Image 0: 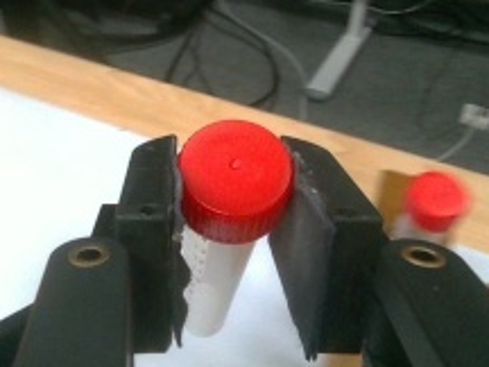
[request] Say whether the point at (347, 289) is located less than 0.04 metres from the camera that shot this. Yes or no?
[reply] No.
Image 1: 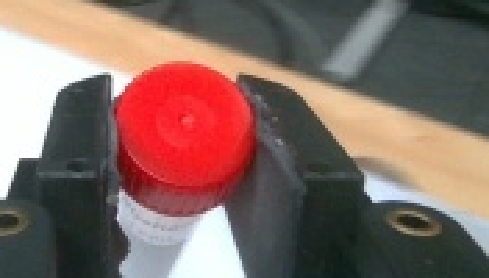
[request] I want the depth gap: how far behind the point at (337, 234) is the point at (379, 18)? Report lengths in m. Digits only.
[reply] 1.61
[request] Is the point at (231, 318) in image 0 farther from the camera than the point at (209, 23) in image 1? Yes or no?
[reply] No.
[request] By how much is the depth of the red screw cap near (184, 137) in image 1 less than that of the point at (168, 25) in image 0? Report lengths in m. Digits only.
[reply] 1.59
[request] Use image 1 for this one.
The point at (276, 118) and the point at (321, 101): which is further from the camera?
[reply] point at (321, 101)
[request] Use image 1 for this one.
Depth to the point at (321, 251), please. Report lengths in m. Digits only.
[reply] 0.08
